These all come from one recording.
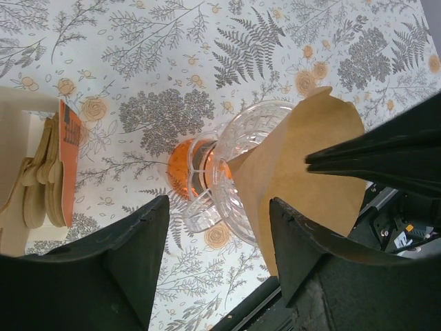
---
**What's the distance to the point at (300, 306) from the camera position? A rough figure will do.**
Around 9 centimetres.

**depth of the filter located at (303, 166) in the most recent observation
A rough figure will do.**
It's about 17 centimetres away.

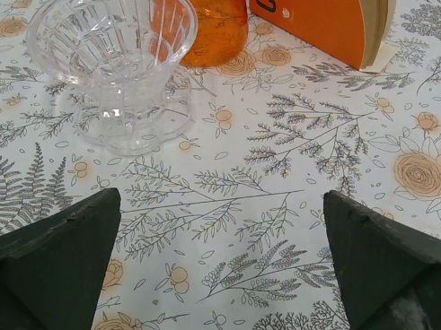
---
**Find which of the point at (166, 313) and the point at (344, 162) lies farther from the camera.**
The point at (344, 162) lies farther out.

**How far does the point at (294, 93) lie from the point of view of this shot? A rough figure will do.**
It's about 30 centimetres away.

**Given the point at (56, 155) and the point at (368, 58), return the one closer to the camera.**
Going with the point at (56, 155).

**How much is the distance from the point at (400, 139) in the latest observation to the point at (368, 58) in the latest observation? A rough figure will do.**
Just about 8 centimetres.

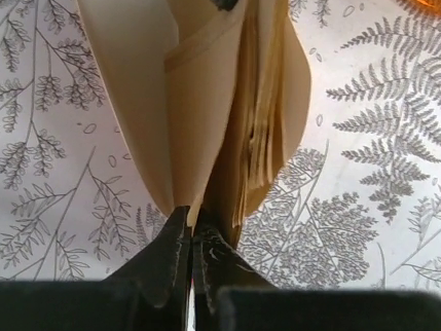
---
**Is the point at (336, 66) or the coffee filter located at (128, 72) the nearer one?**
The coffee filter located at (128, 72), it seems.

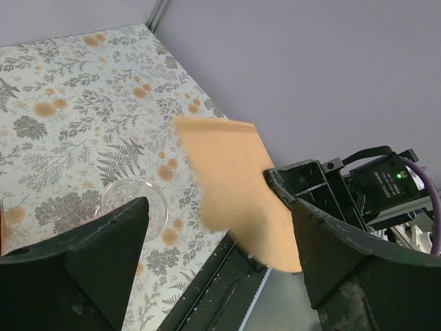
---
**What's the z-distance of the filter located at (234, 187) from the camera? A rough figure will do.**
It's roughly 15 centimetres from the lens.

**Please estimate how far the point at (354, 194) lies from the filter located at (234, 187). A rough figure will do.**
20 centimetres

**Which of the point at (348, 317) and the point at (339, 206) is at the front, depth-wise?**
It looks like the point at (348, 317) is nearer.

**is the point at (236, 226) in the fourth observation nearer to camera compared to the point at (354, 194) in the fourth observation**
Yes

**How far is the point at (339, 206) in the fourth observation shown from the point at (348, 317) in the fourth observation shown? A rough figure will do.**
roughly 17 centimetres

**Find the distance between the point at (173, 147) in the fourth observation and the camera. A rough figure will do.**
It's 78 centimetres away.

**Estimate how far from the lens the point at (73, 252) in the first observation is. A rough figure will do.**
Approximately 7 centimetres.

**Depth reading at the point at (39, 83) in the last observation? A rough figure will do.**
The depth is 63 centimetres.

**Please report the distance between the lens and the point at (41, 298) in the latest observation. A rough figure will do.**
6 centimetres.

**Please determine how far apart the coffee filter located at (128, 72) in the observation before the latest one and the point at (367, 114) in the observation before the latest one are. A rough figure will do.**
It's about 14 centimetres.

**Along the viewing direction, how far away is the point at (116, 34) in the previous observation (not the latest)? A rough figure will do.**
I'd estimate 21 centimetres.

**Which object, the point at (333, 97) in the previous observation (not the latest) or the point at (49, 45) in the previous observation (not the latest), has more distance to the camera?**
It's the point at (333, 97) in the previous observation (not the latest).

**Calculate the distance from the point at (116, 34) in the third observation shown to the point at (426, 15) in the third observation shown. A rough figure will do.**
Approximately 19 centimetres.

